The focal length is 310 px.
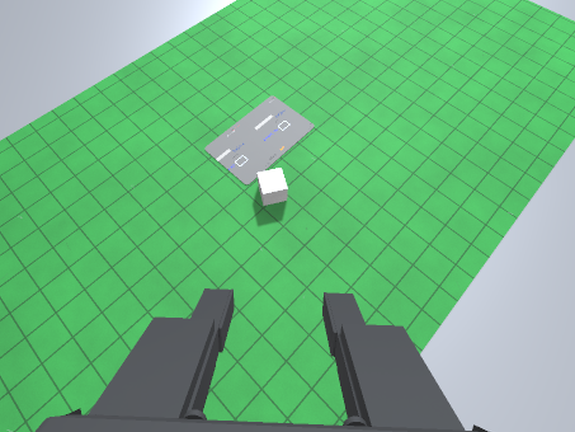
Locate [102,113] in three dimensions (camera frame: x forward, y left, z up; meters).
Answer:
(0.276, 0.171, 0.094)

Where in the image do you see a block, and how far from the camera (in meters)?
[272,186], 0.229 meters

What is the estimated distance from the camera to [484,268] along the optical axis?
0.23 meters

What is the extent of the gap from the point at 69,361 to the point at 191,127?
0.649 feet

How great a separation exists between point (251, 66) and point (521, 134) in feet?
0.84

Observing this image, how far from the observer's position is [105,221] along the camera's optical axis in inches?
9.15

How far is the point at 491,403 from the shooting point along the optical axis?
19.4 cm

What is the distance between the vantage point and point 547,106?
0.980ft

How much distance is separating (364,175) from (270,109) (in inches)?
4.15

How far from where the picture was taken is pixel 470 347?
0.680ft

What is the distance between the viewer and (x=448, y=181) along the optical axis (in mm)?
260

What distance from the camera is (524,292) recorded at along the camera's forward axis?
8.82 inches

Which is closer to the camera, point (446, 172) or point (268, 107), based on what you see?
point (446, 172)

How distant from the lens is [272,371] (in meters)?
0.20

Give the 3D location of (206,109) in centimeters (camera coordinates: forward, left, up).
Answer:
(28.3, 7.6, 9.8)

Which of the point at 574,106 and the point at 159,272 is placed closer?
the point at 159,272

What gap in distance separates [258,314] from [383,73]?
0.849 ft

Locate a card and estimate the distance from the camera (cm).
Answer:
[259, 139], 27.0 cm

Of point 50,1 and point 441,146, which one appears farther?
point 50,1
